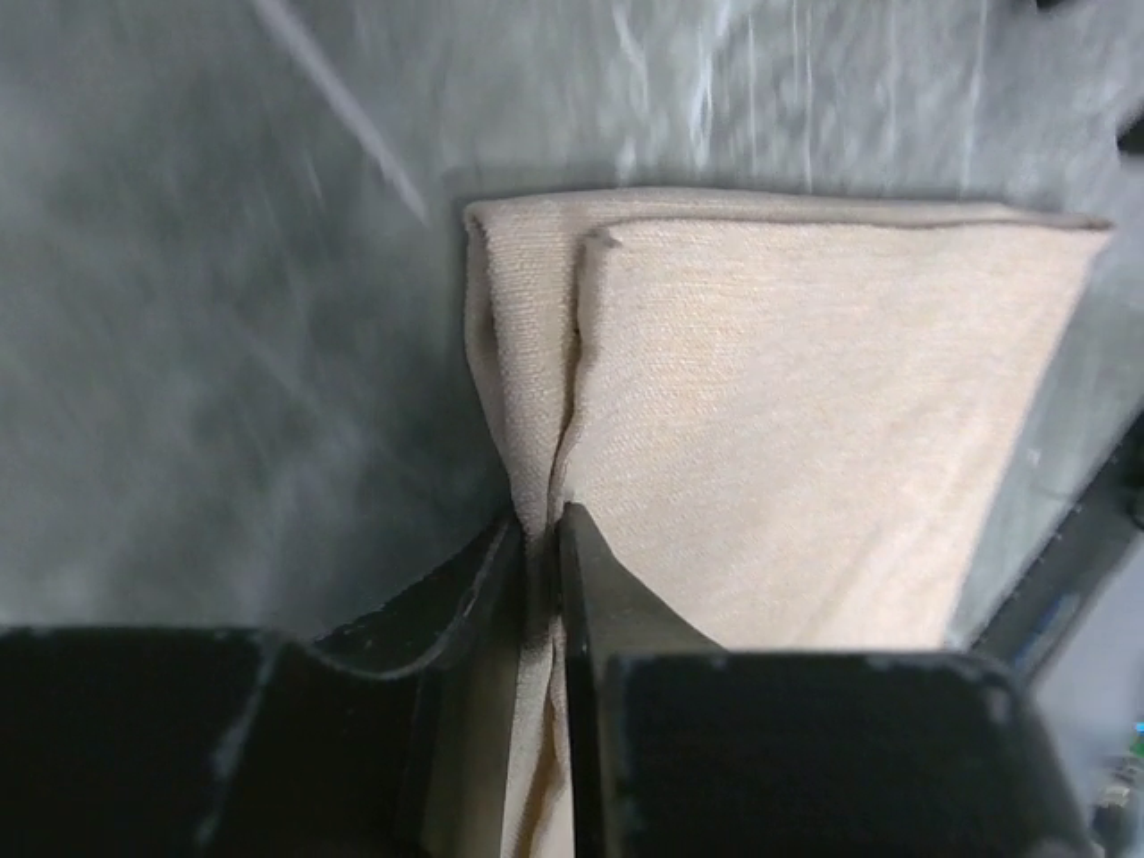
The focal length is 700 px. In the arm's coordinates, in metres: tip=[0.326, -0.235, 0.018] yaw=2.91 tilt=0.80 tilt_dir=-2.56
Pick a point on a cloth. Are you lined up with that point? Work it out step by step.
Cloth: pixel (805, 412)
Spot straight below the gripper: (541, 516)
Error right in the image ≈ 0.084 m
Error up in the image ≈ 0.010 m
Image right, in the arm's axes = (cos(yaw), sin(yaw)) = (cos(2.91), sin(2.91)) = (-0.973, 0.230)
Image up, in the arm's axes = (-sin(yaw), cos(yaw)) = (-0.230, -0.973)
Move = error right × image right + error up × image up = 0.084 × (-0.973, 0.230) + 0.010 × (-0.230, -0.973) = (-0.084, 0.010) m
Goal = tip + move = (0.326, -0.235) + (-0.084, 0.010) = (0.242, -0.225) m
Length of the move = √((-0.084)² + 0.010²) = 0.085 m
Lined up (within 0.02 m)? 0.085 ≥ 0.02, so no
